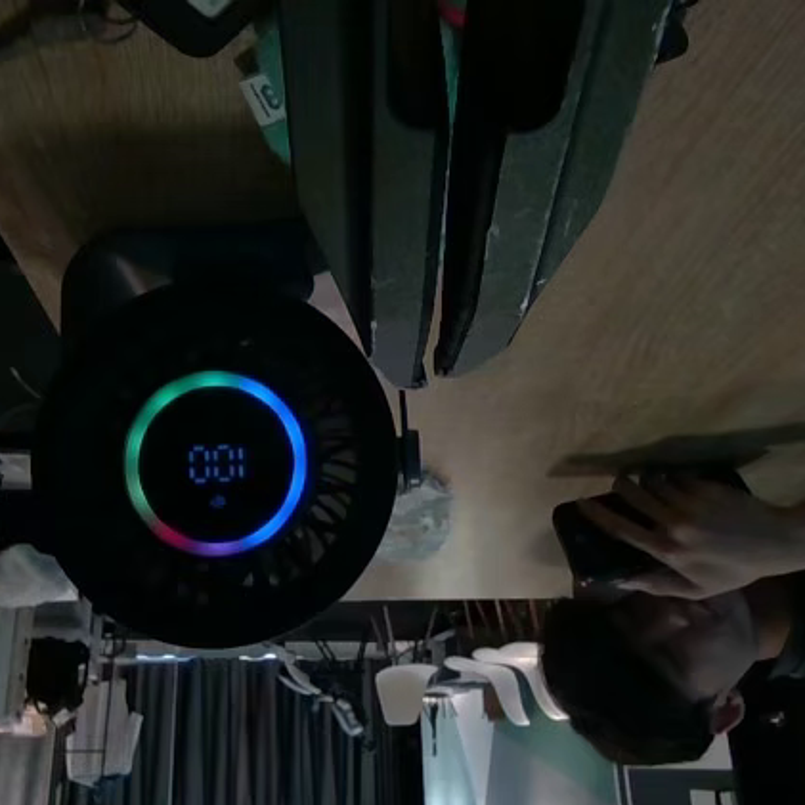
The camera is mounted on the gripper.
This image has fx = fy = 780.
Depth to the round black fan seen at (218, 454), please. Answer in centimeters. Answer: Approx. 27.1 cm
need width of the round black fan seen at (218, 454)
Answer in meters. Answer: Approx. 0.123 m
